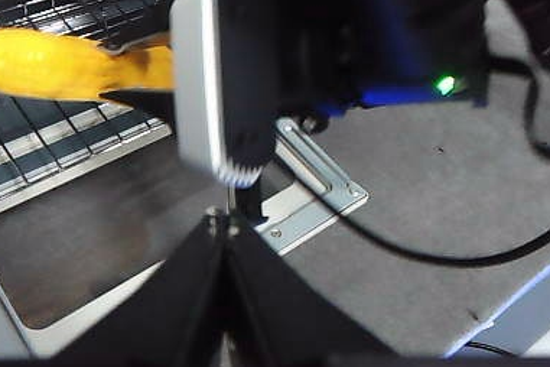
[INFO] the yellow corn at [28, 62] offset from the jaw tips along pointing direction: 179 millimeters
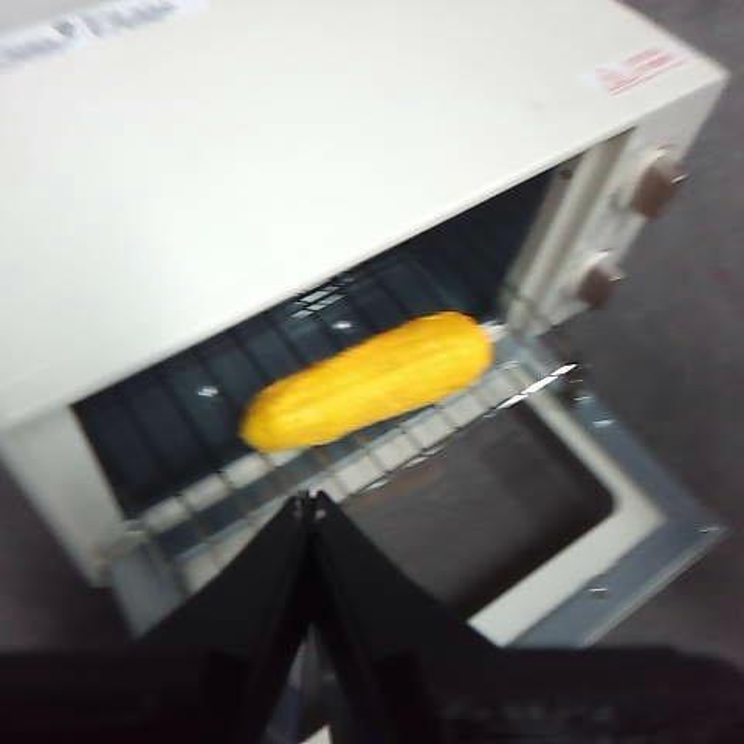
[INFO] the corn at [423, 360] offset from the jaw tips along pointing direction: 225 millimeters
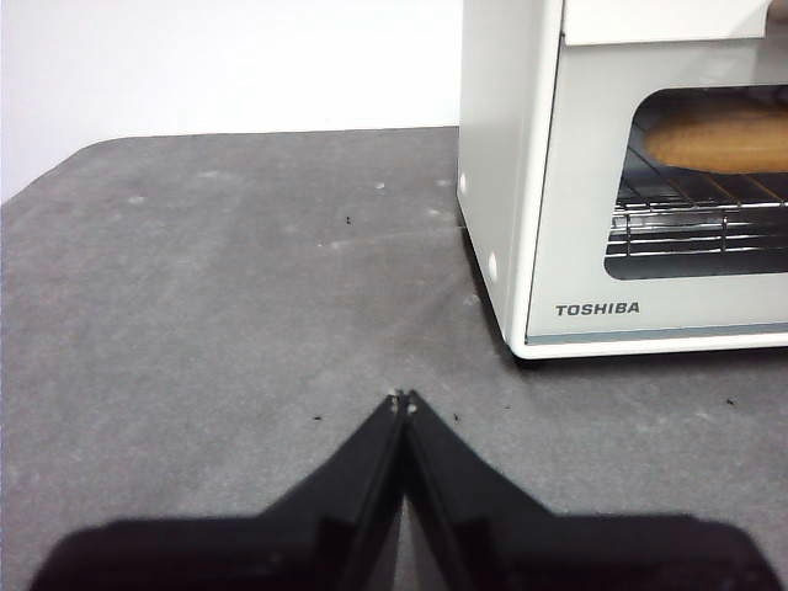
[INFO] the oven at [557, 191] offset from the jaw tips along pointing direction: 134 millimeters
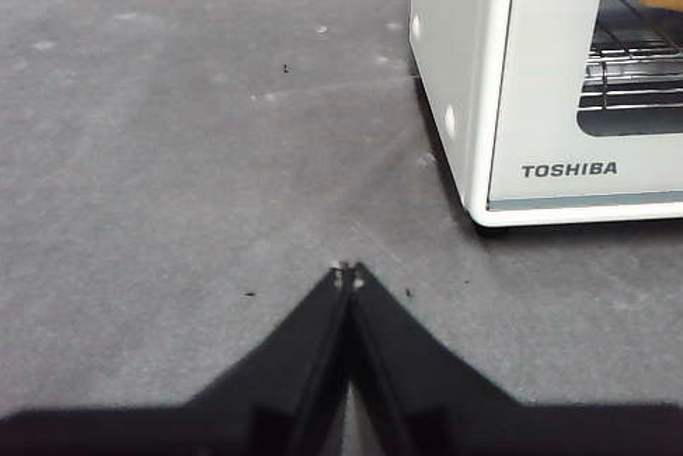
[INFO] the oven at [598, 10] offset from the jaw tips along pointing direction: 141 millimeters
